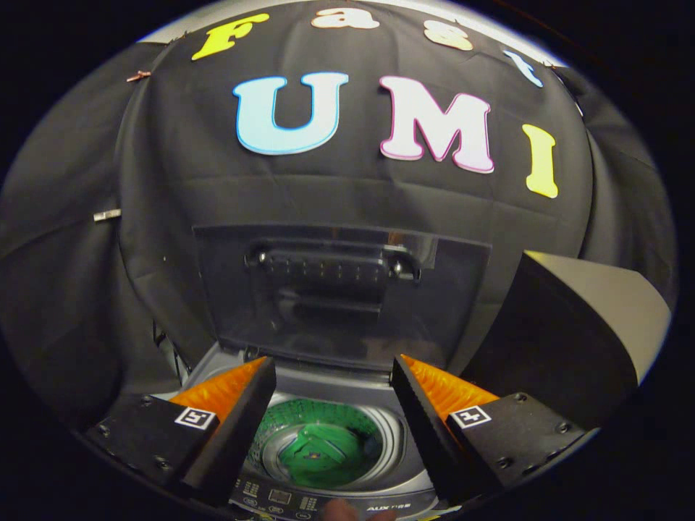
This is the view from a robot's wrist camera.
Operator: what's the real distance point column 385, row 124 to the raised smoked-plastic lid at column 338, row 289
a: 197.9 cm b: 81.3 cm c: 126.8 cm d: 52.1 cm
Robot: d: 52.1 cm
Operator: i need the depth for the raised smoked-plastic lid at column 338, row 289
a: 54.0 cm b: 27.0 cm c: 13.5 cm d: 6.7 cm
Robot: b: 27.0 cm
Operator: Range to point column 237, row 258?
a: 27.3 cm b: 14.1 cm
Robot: a: 27.3 cm
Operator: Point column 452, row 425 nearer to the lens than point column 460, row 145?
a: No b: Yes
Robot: b: Yes
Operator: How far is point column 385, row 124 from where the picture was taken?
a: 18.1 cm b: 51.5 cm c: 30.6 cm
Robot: b: 51.5 cm
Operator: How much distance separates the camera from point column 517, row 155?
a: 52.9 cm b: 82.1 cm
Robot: a: 52.9 cm
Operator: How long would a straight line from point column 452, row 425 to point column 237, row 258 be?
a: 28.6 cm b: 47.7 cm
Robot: a: 28.6 cm
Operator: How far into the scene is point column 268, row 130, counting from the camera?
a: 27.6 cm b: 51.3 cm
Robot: b: 51.3 cm
